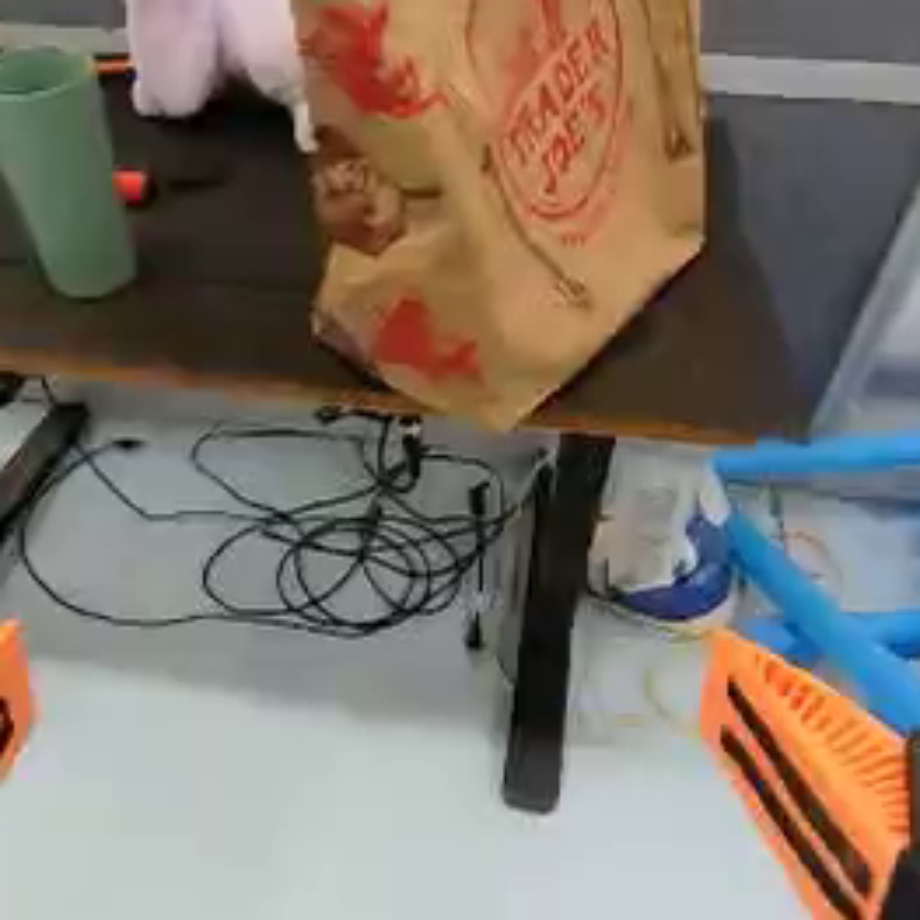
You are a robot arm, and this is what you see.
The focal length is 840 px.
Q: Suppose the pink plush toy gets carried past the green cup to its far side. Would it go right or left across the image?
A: left
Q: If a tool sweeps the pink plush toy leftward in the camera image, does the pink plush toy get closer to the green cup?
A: yes
